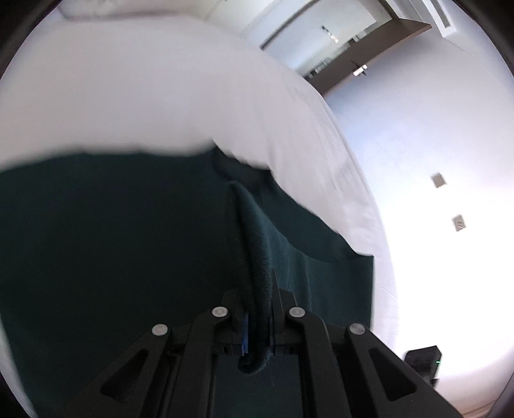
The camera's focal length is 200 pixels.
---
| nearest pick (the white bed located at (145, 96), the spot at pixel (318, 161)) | the white bed located at (145, 96) |
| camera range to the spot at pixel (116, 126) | 16.4 centimetres |
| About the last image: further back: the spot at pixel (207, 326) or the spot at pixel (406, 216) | the spot at pixel (406, 216) |
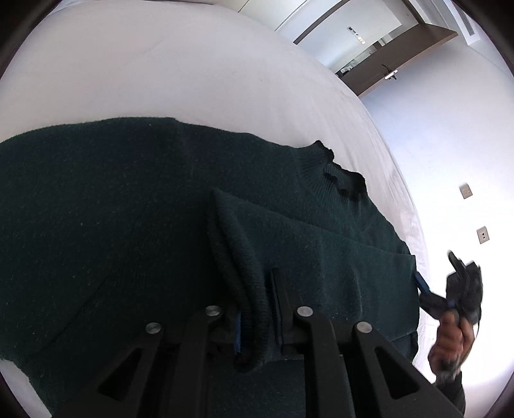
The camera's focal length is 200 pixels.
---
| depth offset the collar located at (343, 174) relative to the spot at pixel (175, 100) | 10.0 centimetres |
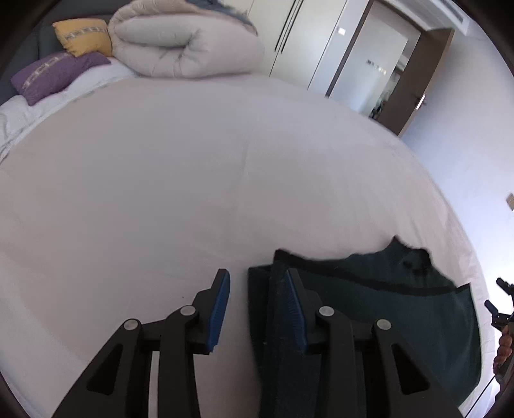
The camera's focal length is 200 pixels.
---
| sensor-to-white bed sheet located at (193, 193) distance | 20.1 centimetres |
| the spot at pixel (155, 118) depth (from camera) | 28.4 centimetres |
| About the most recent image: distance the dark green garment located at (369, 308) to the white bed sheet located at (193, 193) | 21.5 centimetres |
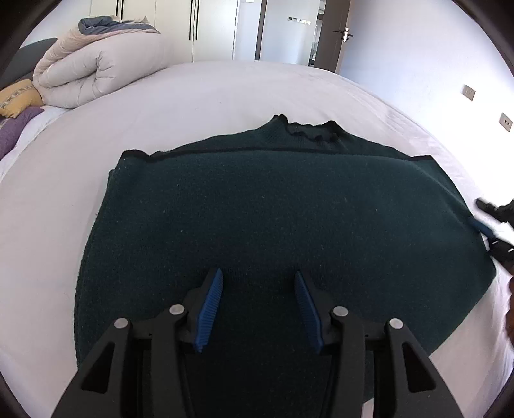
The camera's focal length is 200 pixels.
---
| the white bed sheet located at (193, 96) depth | 34.7 centimetres |
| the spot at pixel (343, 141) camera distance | 23.4 centimetres |
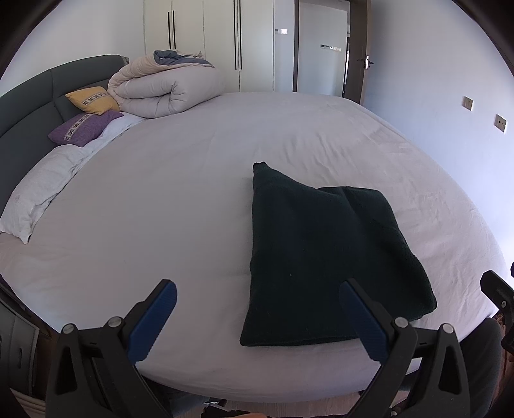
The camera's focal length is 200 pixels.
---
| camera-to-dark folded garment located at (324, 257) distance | 24.6 centimetres |
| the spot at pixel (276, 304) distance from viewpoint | 20.7 centimetres |
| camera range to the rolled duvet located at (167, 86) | 81.9 centimetres |
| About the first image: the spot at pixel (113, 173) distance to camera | 14.5 centimetres |
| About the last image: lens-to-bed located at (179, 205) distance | 34.7 centimetres |
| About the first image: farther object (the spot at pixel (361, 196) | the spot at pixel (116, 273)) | the spot at pixel (361, 196) |
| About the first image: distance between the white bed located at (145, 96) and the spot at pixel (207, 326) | 28.9 centimetres |
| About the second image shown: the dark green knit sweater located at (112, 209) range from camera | 8.2 centimetres |
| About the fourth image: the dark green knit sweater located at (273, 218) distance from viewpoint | 13.2 centimetres |
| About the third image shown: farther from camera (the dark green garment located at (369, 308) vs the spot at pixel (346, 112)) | the spot at pixel (346, 112) |
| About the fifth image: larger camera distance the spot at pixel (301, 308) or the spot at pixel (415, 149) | the spot at pixel (415, 149) |
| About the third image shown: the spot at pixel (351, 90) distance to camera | 212.2 centimetres |
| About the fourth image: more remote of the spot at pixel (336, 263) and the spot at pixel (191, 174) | the spot at pixel (191, 174) |
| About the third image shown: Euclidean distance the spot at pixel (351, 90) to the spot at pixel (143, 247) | 311.9 centimetres |
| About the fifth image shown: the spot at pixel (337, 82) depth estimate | 262.5 centimetres |
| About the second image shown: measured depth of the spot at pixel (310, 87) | 34.4 centimetres |
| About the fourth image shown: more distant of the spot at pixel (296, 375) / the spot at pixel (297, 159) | the spot at pixel (297, 159) |
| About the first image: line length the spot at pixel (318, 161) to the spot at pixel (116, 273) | 43.2 centimetres |
